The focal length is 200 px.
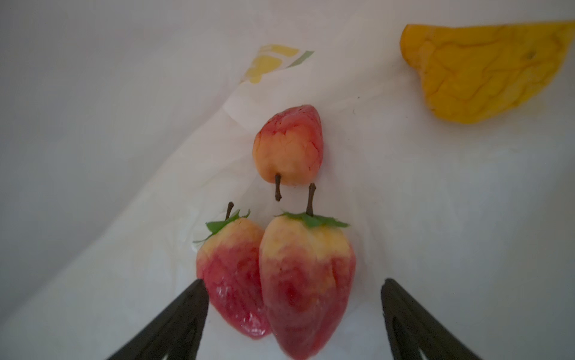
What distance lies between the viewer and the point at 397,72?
16.5 centimetres

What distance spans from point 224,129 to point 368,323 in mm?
224

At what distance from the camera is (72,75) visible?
0.32 m

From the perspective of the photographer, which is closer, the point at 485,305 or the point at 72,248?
the point at 485,305

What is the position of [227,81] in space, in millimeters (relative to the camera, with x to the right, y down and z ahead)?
(-91, -121, 278)

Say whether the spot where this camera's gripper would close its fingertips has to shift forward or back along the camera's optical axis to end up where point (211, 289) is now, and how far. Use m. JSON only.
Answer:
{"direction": "forward", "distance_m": 0.024}

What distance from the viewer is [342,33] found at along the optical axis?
207mm

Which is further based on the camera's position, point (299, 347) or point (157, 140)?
point (157, 140)

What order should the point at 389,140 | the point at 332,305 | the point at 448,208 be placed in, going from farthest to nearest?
the point at 389,140, the point at 448,208, the point at 332,305

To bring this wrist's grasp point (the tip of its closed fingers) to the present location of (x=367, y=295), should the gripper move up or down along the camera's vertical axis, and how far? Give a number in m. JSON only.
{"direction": "down", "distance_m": 0.021}

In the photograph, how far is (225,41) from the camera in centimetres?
27.1

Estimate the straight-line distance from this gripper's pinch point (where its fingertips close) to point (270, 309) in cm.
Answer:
1.3

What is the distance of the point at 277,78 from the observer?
230 mm

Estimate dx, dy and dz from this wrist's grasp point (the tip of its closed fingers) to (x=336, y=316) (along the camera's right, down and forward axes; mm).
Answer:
(23, 18, 10)

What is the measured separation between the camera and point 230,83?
27.2cm

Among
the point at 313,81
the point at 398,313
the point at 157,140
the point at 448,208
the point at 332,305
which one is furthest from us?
the point at 157,140

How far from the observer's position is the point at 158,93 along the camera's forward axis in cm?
32.0

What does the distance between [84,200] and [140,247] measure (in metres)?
0.20

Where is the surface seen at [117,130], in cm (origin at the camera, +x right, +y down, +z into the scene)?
(-29.8, -7.1, 33.9)

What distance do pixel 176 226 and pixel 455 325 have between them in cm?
25.1

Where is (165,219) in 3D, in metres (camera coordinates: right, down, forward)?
(-0.153, 0.050, 0.240)

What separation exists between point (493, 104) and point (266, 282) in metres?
0.15

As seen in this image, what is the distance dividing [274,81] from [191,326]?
0.22 meters

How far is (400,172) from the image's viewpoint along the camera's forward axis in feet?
0.46

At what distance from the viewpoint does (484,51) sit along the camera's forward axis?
0.329 feet

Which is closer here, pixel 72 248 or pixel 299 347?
pixel 299 347

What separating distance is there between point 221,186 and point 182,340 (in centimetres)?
14.9
